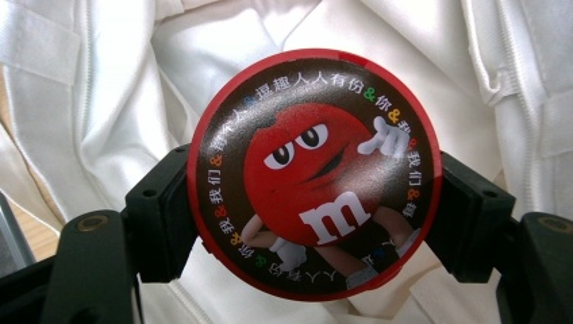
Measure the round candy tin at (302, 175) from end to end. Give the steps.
Physical size ≈ 6.5 cm
Opposite edges: (188, 175), (439, 175)
Apparent size = 439 - 188 = 251 px
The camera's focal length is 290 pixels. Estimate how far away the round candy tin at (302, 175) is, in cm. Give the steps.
Distance = focal length * physical size / apparent size = 290 * 6.5 / 251 = 7.5 cm
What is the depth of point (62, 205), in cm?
13.1
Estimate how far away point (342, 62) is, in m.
0.071
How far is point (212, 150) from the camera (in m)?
0.074
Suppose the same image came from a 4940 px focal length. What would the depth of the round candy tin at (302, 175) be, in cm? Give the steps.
Distance = focal length * physical size / apparent size = 4940 * 6.5 / 251 = 127.9 cm
